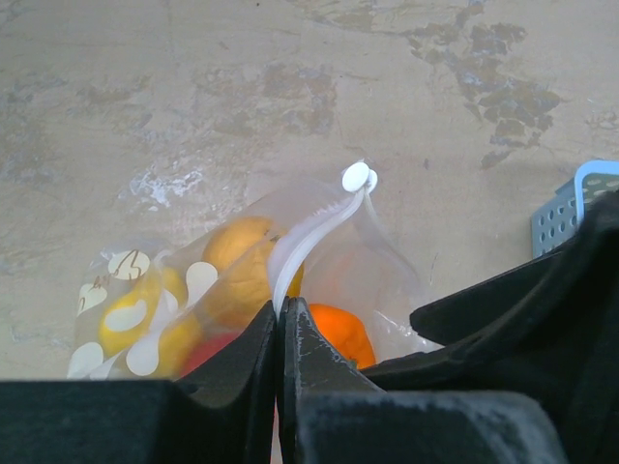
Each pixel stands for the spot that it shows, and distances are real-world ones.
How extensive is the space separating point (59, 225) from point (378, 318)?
0.975ft

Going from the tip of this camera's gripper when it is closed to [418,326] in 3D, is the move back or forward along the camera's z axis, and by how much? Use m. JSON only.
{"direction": "forward", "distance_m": 0.063}

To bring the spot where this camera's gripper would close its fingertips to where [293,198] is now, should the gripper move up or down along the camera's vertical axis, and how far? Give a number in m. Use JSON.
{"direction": "up", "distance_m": 0.056}

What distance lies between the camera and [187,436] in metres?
0.04

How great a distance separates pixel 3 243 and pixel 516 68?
1.716 ft

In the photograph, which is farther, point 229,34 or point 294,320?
point 229,34

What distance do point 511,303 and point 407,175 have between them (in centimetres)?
22.9

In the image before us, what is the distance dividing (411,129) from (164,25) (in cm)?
27.9

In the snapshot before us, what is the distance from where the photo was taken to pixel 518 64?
426mm

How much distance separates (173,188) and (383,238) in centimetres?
19.8

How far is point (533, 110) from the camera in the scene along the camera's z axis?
0.41 metres

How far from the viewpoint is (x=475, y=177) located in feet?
1.28

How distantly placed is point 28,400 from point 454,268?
368 mm

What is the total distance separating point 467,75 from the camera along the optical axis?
42.2 centimetres

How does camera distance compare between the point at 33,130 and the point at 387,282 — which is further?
the point at 33,130

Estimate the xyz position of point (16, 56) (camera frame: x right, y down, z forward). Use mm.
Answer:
(-301, -180, 424)

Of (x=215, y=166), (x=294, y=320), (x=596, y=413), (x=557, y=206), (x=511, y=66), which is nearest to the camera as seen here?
(x=596, y=413)

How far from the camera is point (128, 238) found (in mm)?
372

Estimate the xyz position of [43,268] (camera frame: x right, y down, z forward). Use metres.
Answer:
(-0.236, 0.032, 0.364)

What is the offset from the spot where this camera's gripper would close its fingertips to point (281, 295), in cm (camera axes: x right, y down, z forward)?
(-0.1, -0.5, -1.2)

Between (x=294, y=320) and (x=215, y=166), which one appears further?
(x=215, y=166)

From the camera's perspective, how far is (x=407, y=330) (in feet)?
1.15

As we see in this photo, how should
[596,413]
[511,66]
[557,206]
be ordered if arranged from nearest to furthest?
[596,413] < [557,206] < [511,66]

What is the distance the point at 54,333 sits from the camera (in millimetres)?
348

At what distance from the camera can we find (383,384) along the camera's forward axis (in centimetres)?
11.4

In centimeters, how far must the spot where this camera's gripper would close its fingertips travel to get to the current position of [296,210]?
23.6

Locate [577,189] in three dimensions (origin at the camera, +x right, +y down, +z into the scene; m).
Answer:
(0.195, -0.030, 0.299)
